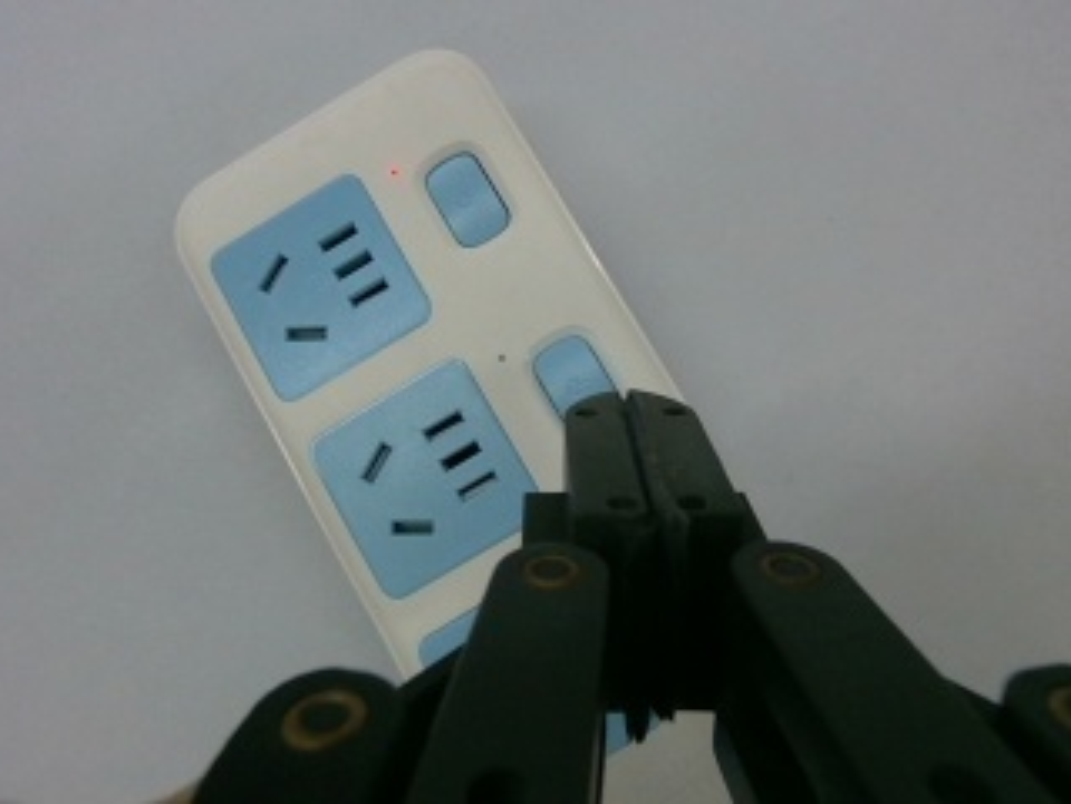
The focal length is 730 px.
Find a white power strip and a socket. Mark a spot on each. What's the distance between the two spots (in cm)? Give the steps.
White power strip: at (363, 383), depth: about 13.6 cm
Socket: at (430, 480), depth: about 13.4 cm
Difference across the image: about 2.2 cm
Depth difference = 13.6 - 13.4 = 0.2 cm
Straight-line distance = sqrt(difference across the image^2 + depth difference^2) = sqrt(2.2^2 + 0.2^2) = 2.2 cm
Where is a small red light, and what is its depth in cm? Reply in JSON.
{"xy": [396, 172], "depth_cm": 14.0}
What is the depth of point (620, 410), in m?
0.12
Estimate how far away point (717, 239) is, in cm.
16.3
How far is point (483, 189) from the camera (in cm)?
13.9
